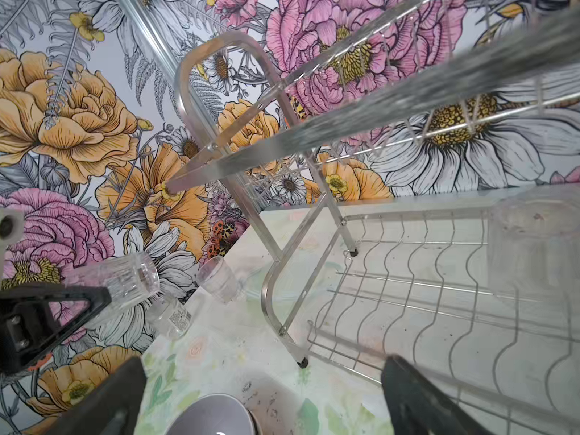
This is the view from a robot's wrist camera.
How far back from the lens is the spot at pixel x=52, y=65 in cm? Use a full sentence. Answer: The range from the camera to the spot at pixel x=52, y=65 is 52.7 centimetres.
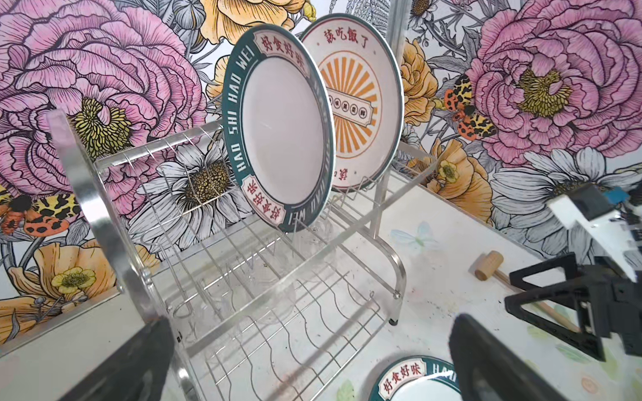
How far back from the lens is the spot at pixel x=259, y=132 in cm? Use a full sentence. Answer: The range from the camera to the spot at pixel x=259, y=132 is 34.4 centimetres.
